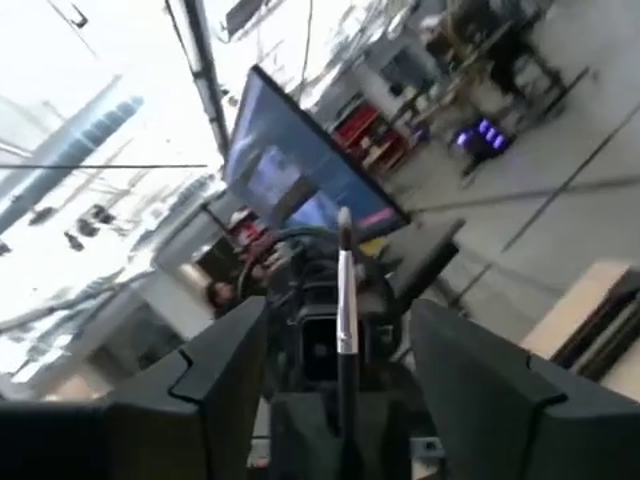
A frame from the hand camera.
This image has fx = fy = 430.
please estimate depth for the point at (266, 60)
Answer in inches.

173.7

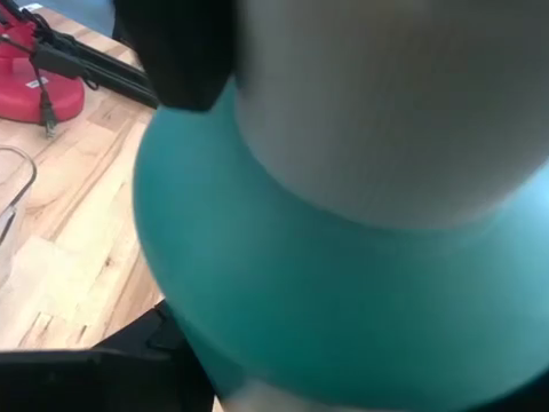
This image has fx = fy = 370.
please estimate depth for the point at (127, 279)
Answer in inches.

14.1

